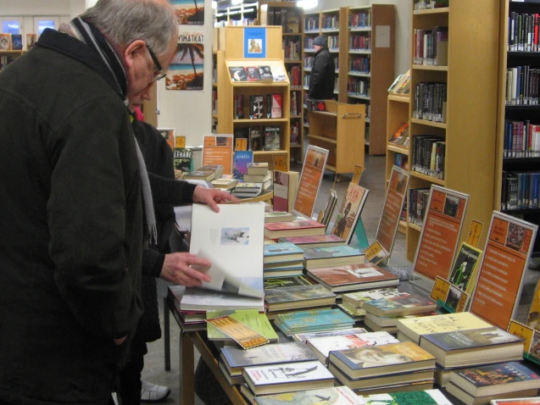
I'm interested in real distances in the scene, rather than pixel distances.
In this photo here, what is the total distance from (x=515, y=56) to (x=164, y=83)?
2.89 metres

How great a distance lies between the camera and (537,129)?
5.08 m

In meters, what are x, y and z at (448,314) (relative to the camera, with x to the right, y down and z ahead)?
(0.50, 0.32, 1.97)

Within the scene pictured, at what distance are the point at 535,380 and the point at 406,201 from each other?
12.4ft

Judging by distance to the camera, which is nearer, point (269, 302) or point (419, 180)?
point (269, 302)

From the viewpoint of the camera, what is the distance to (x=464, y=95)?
15.7 ft

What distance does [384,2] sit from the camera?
1241 centimetres

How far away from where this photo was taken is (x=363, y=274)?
2.36 m

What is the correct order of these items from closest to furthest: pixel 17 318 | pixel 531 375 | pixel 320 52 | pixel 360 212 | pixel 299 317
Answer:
pixel 17 318 → pixel 531 375 → pixel 299 317 → pixel 360 212 → pixel 320 52

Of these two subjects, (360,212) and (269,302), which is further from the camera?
(360,212)

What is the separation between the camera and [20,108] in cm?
135

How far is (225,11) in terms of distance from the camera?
12.1 m

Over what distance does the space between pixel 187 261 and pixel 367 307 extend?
1.81 feet

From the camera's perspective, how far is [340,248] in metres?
2.62

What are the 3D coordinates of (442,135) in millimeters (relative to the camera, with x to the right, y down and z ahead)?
(1322, -509, 5345)

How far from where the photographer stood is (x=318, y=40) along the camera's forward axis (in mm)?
10975

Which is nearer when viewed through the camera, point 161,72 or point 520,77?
point 161,72

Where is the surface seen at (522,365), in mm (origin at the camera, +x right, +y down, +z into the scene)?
(622, 401, 1730)

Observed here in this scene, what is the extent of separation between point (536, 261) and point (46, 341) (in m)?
4.66

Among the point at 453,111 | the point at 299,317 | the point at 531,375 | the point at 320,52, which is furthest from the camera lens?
the point at 320,52

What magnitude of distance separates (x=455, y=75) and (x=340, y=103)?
4.83 m

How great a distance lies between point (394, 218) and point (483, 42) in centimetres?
248

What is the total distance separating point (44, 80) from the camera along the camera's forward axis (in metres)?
1.36
